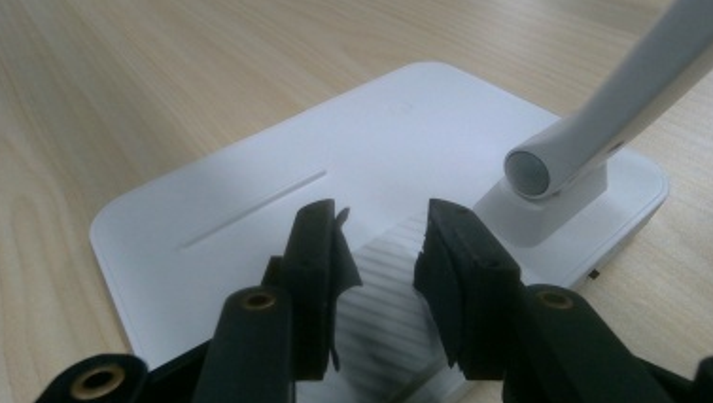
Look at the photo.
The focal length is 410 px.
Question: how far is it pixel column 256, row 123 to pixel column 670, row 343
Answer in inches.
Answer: 7.0in.

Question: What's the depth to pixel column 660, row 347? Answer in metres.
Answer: 0.121m.

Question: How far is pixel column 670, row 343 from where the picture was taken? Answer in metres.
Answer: 0.122m.

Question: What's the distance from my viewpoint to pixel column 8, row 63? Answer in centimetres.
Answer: 24.2cm.

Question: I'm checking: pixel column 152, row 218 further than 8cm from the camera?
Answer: Yes.

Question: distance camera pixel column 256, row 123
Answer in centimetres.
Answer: 19.7cm.

